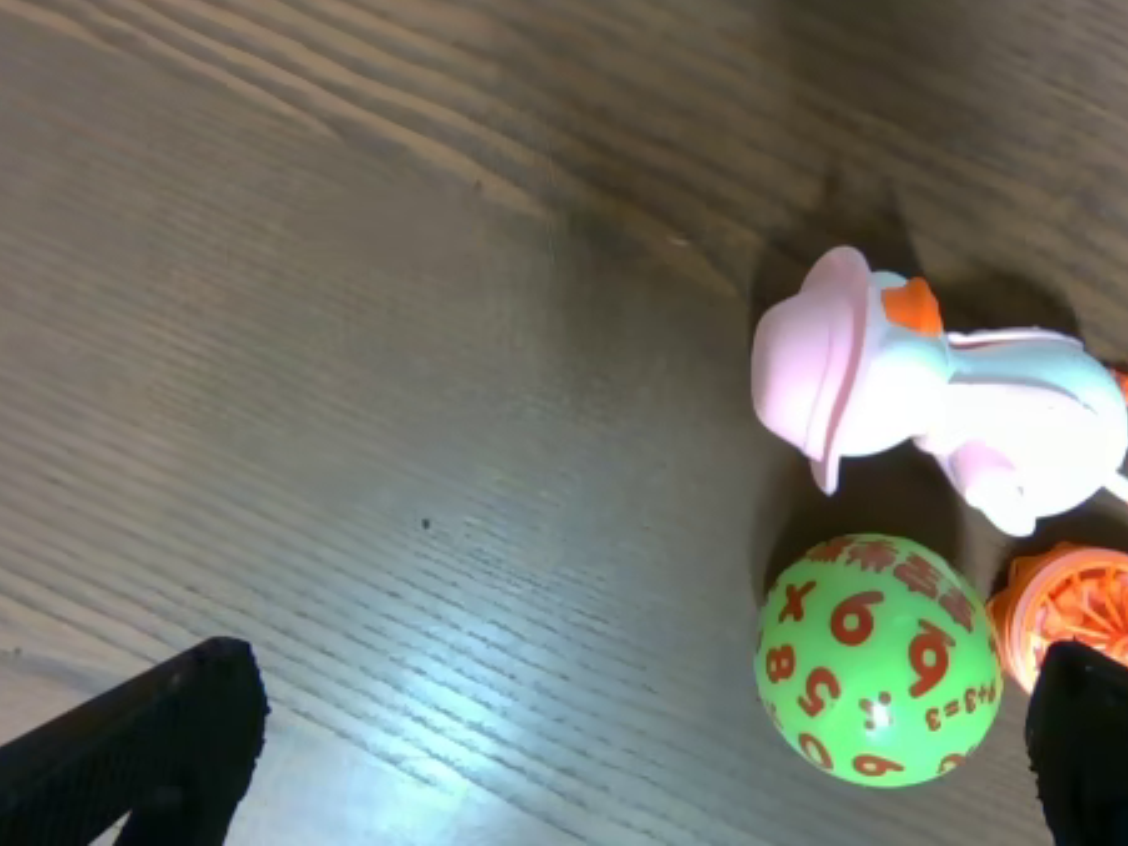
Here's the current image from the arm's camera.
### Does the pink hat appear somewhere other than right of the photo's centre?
no

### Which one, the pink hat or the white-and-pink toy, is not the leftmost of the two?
the white-and-pink toy

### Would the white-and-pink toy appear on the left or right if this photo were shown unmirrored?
right

